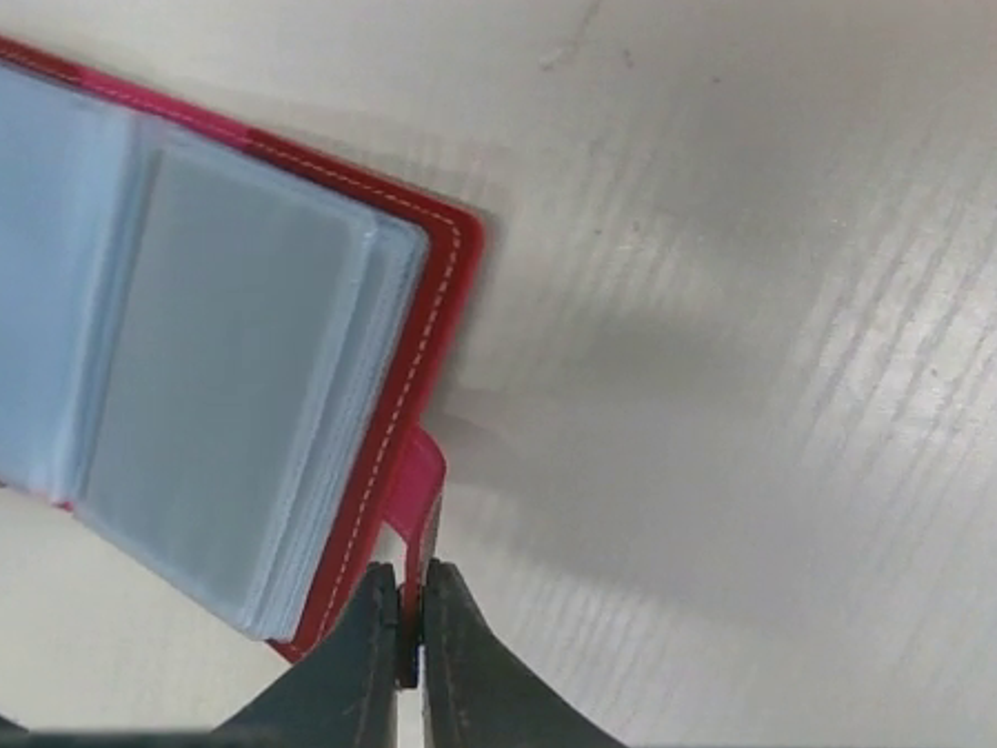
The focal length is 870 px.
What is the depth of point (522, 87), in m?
0.163
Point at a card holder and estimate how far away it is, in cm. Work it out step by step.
Position in the image: (160, 316)
Edges: (50, 498), (201, 111)
Apparent span = sqrt((201 - 50)^2 + (498 - 111)^2) = 415 px
Real span ≈ 9.8 cm
Distance = focal length * real span / apparent span = 870 * 9.8 / 415 = 20.5 cm
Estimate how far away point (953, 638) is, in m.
0.162
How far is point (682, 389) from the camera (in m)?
0.167
